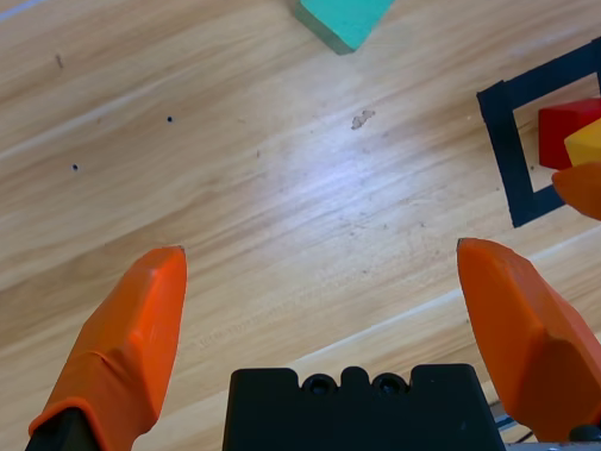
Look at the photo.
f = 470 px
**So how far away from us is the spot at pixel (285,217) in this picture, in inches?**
12.6

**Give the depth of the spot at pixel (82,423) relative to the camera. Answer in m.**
0.084

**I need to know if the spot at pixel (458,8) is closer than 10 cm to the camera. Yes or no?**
no

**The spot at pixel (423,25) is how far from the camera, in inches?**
11.6

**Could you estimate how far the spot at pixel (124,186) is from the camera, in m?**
0.300

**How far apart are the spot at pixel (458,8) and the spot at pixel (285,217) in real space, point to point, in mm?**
172

